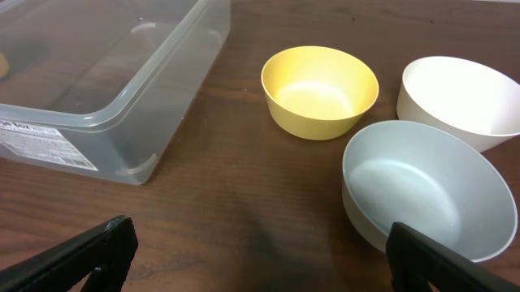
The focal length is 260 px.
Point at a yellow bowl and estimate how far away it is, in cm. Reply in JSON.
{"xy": [320, 83], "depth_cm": 32.5}
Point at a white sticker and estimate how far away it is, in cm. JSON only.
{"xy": [36, 142], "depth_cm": 19.2}
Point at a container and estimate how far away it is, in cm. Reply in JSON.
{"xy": [107, 60], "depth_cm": 36.5}
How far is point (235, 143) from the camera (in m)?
0.274
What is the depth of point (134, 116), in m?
0.182
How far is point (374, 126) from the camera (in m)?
0.226
